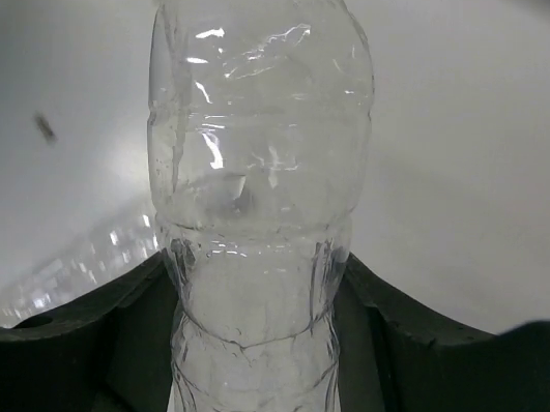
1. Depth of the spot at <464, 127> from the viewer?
33.5 cm
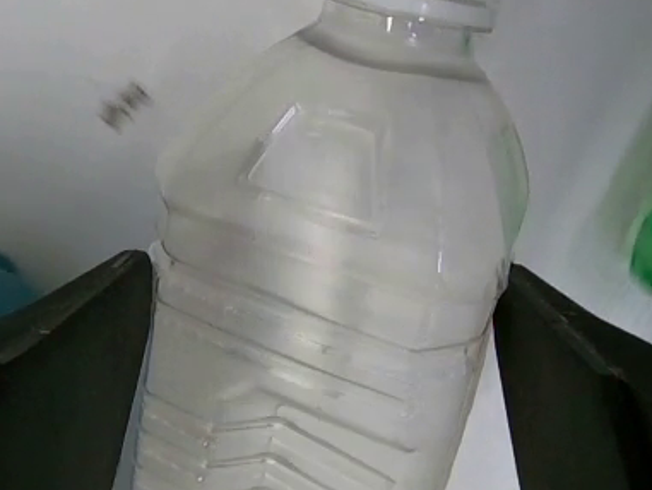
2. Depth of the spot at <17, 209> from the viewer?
38.5 cm
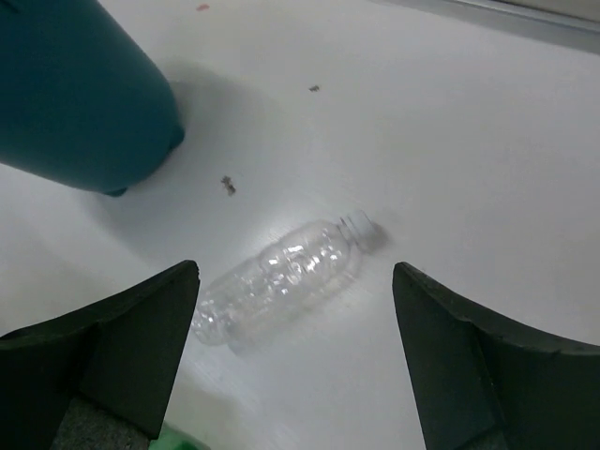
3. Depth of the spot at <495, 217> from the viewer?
36.6 cm
